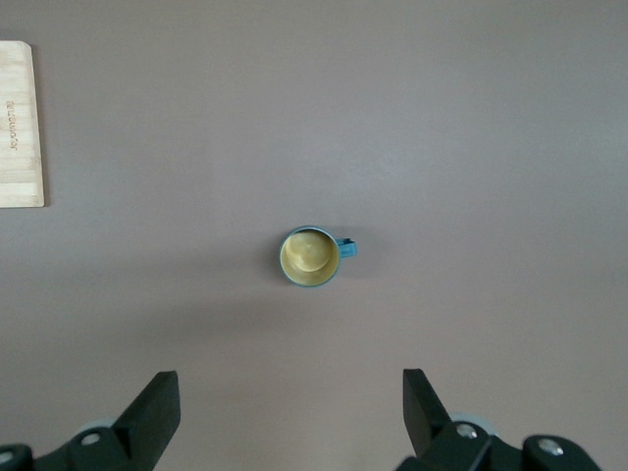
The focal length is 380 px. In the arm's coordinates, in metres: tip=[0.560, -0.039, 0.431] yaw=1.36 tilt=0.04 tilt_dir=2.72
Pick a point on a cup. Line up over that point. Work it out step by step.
Cup: pixel (310, 254)
Going straight down, the gripper lands at: (304, 254)
Offset right in the picture ≈ 0.009 m
Offset up in the picture ≈ -0.001 m
Picture right, in the arm's axes = (cos(yaw), sin(yaw)) = (cos(1.36), sin(1.36)) = (0.209, 0.978)
Picture up, in the arm's axes = (-sin(yaw), cos(yaw)) = (-0.978, 0.209)
Move = offset right × picture right + offset up × picture up = 0.009 × (0.209, 0.978) + (-0.001) × (-0.978, 0.209) = (0.003, 0.009) m
Target = tip + move = (0.560, -0.039) + (0.003, 0.009) = (0.563, -0.030) m
Length of the move = √(0.003² + 0.009²) = 0.009 m
Lined up before the move (within 0.02 m)? 0.009 < 0.02, so yes
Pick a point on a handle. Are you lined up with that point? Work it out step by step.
Handle: pixel (347, 247)
Going straight down, the gripper lands at: (304, 254)
Offset right in the picture ≈ 0.064 m
Offset up in the picture ≈ 0.014 m
Picture right, in the arm's axes = (cos(yaw), sin(yaw)) = (cos(1.36), sin(1.36)) = (0.209, 0.978)
Picture up, in the arm's axes = (-sin(yaw), cos(yaw)) = (-0.978, 0.209)
Move = offset right × picture right + offset up × picture up = 0.064 × (0.209, 0.978) + 0.014 × (-0.978, 0.209) = (0.000, 0.066) m
Target = tip + move = (0.560, -0.039) + (0.000, 0.066) = (0.560, 0.027) m
Length of the move = √(0.000² + 0.066²) = 0.066 m
Lined up (within 0.02 m)? 0.066 ≥ 0.02, so no
